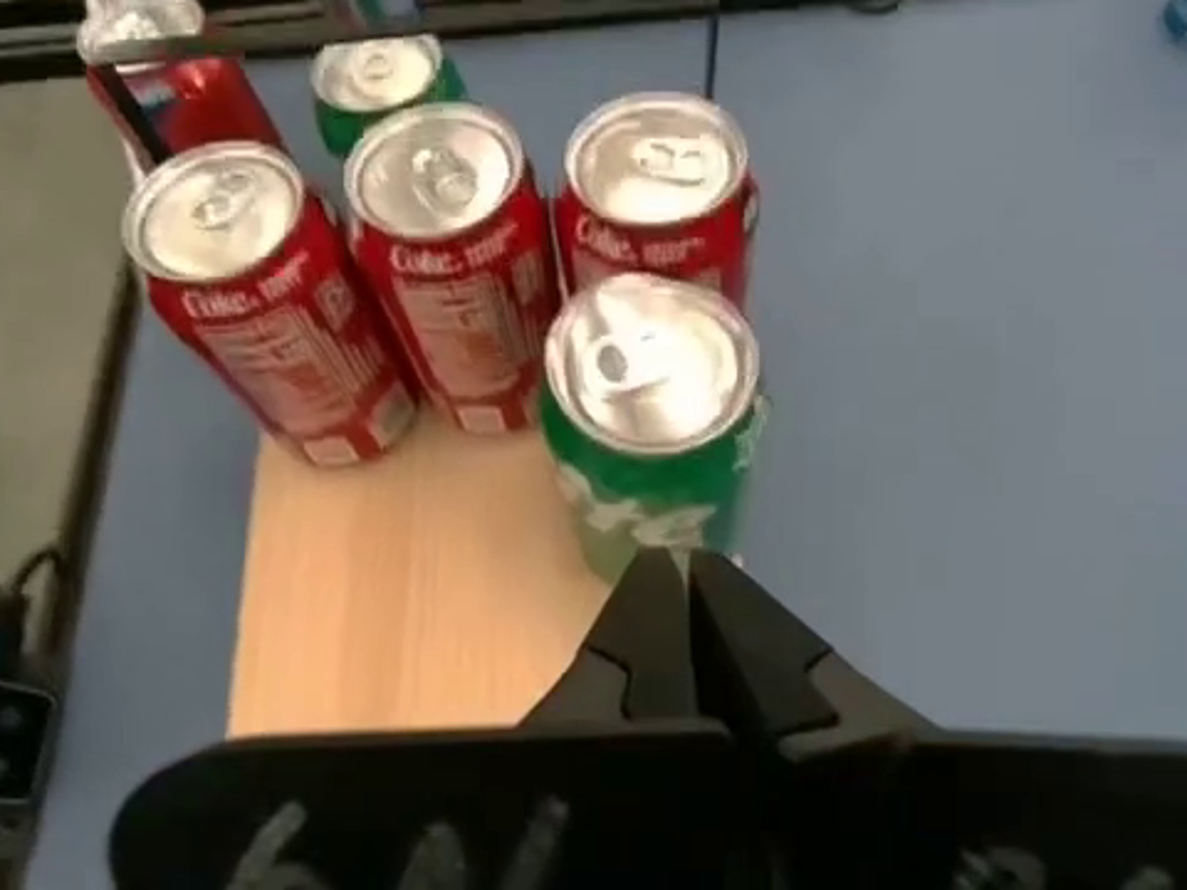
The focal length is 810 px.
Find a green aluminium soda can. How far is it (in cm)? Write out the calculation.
Location: (654, 404)
Endpoints: (546, 444), (758, 392)
Span in pixels = √((758 - 546)² + (444 - 392)²) = 218 px
True span ≈ 5.7 cm
Depth = focal length · true span / span in pixels = 810 · 5.7 / 218 = 21.2 cm
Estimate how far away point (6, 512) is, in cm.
126.6
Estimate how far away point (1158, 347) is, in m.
0.40
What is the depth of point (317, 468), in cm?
33.3
